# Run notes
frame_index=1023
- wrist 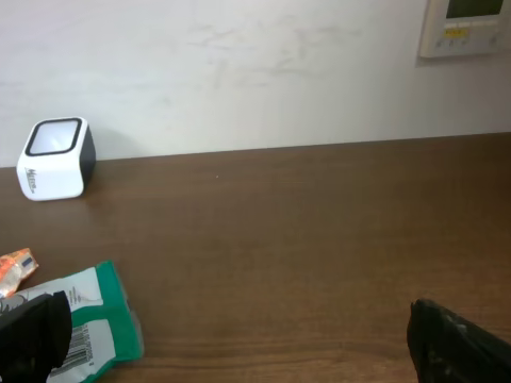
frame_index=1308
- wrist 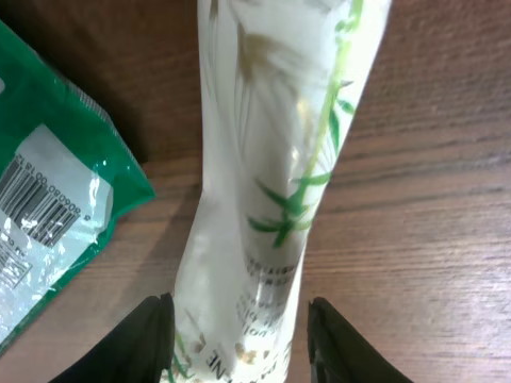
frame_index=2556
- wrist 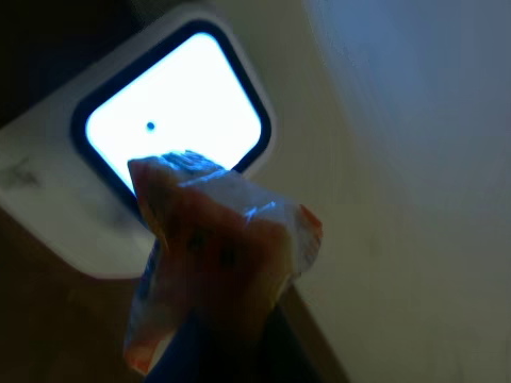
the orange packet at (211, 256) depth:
3 inches
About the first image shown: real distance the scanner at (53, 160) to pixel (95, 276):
9 inches
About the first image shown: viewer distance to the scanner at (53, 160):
19 inches
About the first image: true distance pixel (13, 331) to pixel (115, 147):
23 inches
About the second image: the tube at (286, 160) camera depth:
3 inches
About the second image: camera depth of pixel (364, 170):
5 inches
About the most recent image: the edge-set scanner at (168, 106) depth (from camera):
6 inches
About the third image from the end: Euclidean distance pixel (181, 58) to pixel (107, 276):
14 inches
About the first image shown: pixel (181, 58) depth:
21 inches
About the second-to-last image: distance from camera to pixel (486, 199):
5 inches
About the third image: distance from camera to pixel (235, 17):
8 inches
